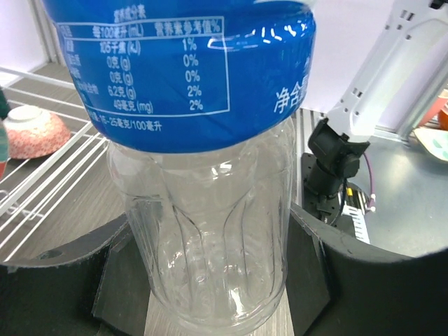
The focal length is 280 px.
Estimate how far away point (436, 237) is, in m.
0.501
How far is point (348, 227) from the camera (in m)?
0.486
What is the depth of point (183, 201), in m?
0.080
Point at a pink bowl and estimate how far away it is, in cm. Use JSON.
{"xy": [31, 133], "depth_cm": 45.5}
